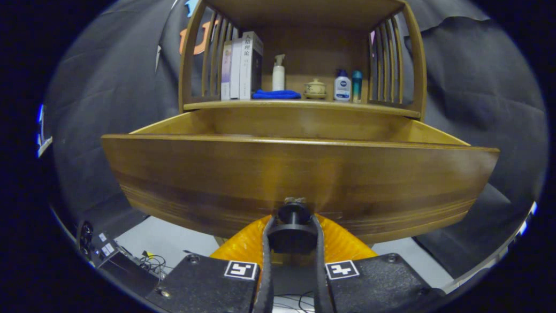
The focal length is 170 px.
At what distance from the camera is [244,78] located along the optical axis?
0.470 m

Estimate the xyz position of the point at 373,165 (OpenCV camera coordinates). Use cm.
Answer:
(7.8, 0.9, 12.7)

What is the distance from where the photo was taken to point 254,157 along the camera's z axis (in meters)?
0.134

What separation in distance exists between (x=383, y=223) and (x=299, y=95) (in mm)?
492

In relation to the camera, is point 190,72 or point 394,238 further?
point 190,72

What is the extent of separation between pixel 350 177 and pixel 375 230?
86 millimetres

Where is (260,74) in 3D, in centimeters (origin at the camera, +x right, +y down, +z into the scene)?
(-7.2, -35.2, 58.1)

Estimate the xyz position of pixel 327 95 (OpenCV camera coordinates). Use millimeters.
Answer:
(186, -266, 598)

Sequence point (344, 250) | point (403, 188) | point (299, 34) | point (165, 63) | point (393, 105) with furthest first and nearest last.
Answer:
1. point (165, 63)
2. point (299, 34)
3. point (393, 105)
4. point (403, 188)
5. point (344, 250)

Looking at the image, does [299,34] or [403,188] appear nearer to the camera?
[403,188]

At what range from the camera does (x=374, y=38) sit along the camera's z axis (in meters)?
0.397

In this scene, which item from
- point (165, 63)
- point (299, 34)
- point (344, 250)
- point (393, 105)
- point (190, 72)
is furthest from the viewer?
point (165, 63)

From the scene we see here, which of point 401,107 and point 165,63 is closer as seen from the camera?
point 401,107

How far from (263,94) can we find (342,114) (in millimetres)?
254

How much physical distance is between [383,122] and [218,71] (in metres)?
0.514

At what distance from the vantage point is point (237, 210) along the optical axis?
151mm

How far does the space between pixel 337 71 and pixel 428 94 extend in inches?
22.87

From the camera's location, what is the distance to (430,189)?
0.127 metres

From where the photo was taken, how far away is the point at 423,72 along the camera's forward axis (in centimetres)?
21.1

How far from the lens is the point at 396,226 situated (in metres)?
0.144

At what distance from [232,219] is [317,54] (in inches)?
26.28

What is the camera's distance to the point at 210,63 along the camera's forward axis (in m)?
0.407

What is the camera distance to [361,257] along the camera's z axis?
0.071m
